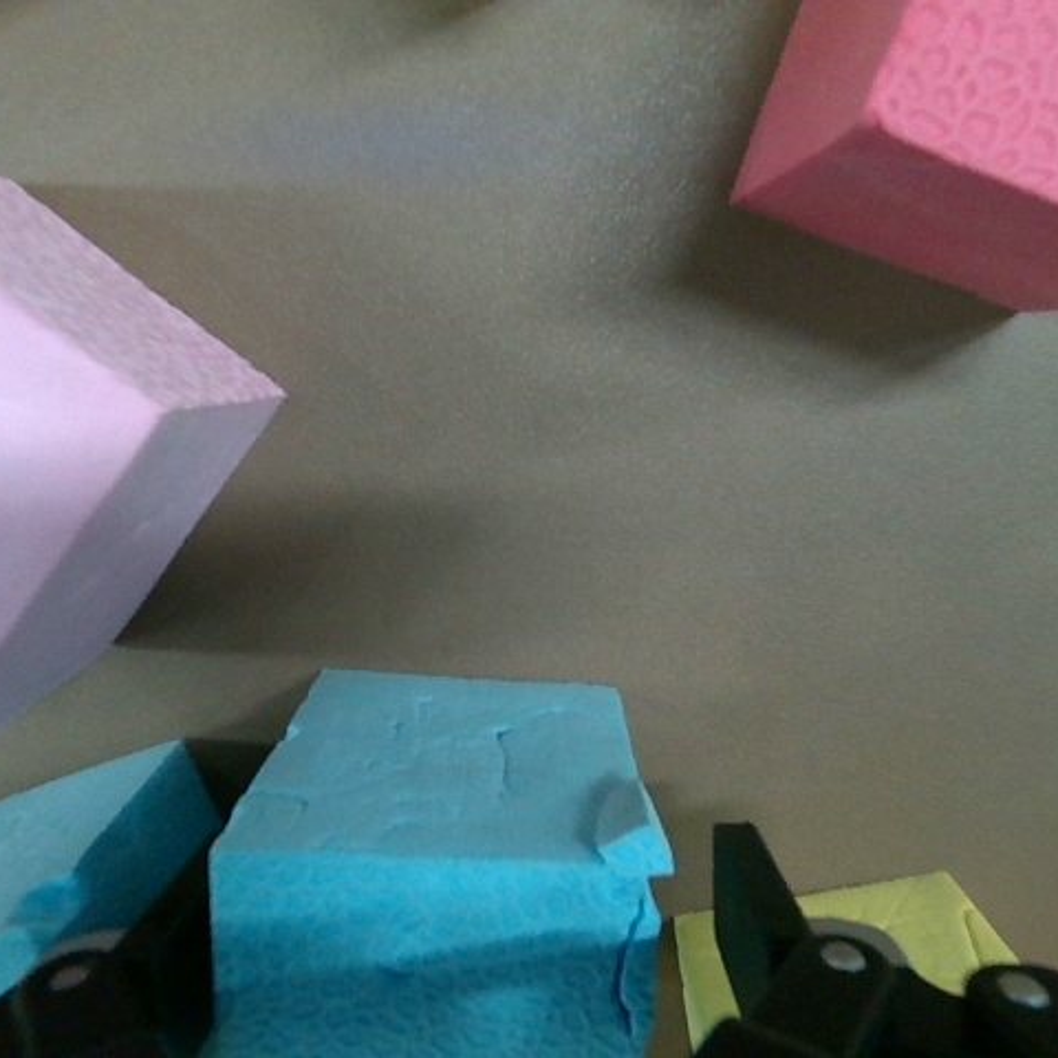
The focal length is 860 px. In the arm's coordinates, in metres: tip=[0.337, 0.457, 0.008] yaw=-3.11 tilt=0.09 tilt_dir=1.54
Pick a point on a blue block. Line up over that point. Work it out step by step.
Blue block: at (430, 882)
Going straight down, the gripper lands at: (486, 843)
Gap right in the picture ≈ -0.004 m
Gap up in the picture ≈ 0.024 m, after correcting for the viewing angle (in raw pixels, the point is below the landing spot)
Picture right, in the arm's axes = (cos(yaw), sin(yaw)) = (cos(-3.11), sin(-3.11)) = (-1.000, -0.032)
Picture up, in the arm's axes = (-sin(yaw), cos(yaw)) = (0.032, -1.000)
Move = gap right × picture right + gap up × picture up = -0.004 × (-1.000, -0.032) + 0.024 × (0.032, -1.000) = (0.005, -0.024) m
New position = tip + move = (0.337, 0.457) + (0.005, -0.024) = (0.342, 0.433) m
Distance to move = √(0.005² + (-0.024)²) = 0.025 m
Lined up to begin with (within 0.02 m)? 0.025 ≥ 0.02, so no
